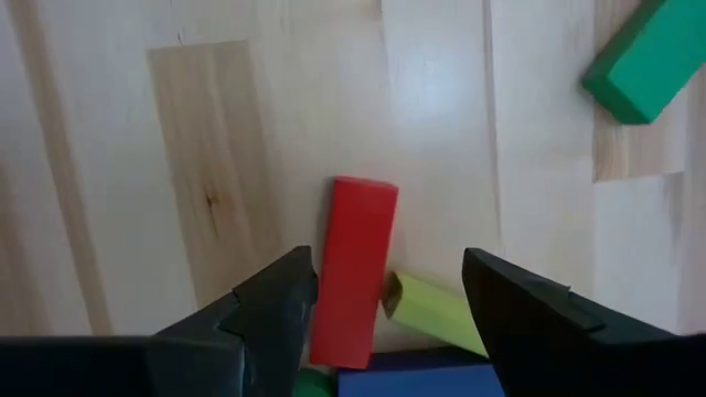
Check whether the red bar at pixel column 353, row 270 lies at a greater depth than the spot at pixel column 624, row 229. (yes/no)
no
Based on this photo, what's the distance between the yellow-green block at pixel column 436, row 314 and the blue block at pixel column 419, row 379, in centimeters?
3.5
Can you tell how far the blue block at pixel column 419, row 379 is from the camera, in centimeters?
14.7
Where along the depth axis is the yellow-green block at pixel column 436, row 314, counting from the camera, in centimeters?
13.3
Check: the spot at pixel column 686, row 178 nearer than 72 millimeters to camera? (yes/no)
no
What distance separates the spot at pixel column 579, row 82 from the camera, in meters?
0.148
